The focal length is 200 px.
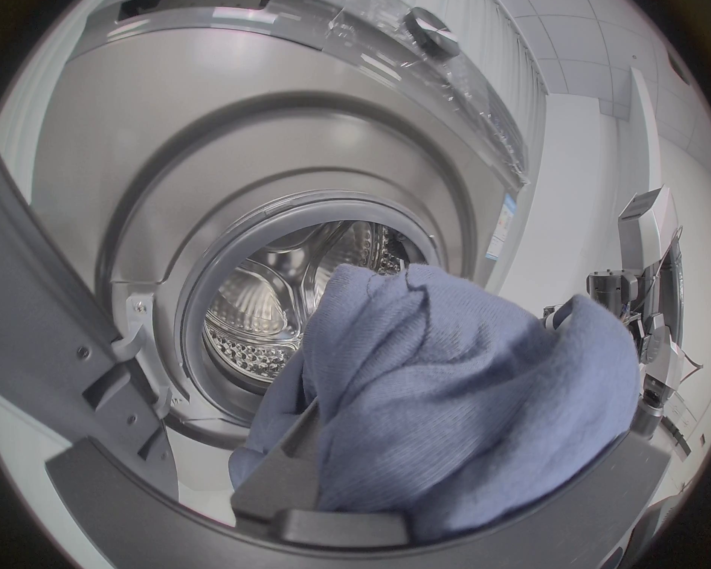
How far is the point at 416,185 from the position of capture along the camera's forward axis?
172mm

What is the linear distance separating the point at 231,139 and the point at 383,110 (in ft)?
0.360

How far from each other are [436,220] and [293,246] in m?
0.310

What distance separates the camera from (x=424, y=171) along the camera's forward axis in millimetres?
167

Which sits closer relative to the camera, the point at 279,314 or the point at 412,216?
the point at 412,216

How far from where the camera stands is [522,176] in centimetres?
23.1

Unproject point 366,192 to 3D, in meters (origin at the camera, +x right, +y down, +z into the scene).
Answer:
(0.009, -0.076, 0.152)

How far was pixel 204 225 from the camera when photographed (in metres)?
0.106

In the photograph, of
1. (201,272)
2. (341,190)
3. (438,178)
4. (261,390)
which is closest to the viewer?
(201,272)

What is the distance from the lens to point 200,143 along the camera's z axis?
8.2 centimetres

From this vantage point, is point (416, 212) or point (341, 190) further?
point (416, 212)

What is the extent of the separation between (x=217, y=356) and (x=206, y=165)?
219 mm

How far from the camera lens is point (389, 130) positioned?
133mm

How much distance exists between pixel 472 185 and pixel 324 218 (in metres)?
0.186

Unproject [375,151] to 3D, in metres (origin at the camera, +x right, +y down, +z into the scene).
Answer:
(0.016, -0.108, 0.139)

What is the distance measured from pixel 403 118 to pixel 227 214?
152 millimetres

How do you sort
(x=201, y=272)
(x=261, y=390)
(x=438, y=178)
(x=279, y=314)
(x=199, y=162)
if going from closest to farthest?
(x=199, y=162) → (x=201, y=272) → (x=438, y=178) → (x=261, y=390) → (x=279, y=314)

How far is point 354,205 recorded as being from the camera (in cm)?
14.6

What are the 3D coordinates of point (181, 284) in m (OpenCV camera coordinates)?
(-0.124, 0.001, 0.110)

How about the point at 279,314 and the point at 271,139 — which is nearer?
the point at 271,139

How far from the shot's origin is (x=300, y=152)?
0.117 m

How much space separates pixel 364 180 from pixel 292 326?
1.532 feet

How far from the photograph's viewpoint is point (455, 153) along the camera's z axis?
6.39 inches
